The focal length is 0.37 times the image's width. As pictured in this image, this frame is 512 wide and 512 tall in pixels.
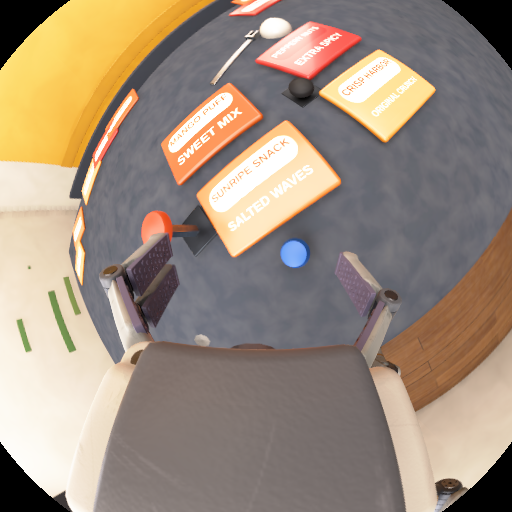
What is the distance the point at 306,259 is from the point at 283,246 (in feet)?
0.120

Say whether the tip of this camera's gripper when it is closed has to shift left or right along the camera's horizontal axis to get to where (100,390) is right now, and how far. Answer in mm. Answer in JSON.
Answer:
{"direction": "left", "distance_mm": 38}

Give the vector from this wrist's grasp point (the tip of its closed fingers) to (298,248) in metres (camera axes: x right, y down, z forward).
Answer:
(0.058, -0.014, 0.121)

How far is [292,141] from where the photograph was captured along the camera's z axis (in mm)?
251

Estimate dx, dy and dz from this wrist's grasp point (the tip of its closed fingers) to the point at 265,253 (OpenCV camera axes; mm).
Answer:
(15, -8, 170)

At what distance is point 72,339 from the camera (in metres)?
0.746

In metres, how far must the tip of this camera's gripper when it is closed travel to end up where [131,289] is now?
0.082

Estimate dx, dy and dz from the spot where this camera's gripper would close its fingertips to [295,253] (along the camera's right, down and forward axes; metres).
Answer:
(0.054, -0.007, 0.121)

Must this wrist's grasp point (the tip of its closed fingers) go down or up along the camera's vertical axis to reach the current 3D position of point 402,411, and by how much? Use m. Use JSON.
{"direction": "down", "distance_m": 0.031}

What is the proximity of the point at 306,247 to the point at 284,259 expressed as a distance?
3.5cm

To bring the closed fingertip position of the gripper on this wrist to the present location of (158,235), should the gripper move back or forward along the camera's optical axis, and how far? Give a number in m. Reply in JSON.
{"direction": "back", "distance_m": 0.019}

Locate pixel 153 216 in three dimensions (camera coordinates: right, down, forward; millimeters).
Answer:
(-144, -56, 238)

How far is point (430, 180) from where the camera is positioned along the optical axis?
19.1cm

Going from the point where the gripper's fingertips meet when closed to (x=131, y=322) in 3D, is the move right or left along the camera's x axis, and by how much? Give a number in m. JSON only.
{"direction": "left", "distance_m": 0.042}

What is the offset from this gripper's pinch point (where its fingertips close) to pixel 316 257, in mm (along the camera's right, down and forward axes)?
(90, -2, 142)

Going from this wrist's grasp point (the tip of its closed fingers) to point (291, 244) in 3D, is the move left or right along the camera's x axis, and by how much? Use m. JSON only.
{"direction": "right", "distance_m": 0.049}

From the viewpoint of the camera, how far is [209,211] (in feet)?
1.034

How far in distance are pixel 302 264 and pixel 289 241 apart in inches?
1.44

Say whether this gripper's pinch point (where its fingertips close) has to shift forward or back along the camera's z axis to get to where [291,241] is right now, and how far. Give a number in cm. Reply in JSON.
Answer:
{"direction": "forward", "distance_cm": 12.5}

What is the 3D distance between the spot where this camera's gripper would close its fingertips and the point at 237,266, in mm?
193
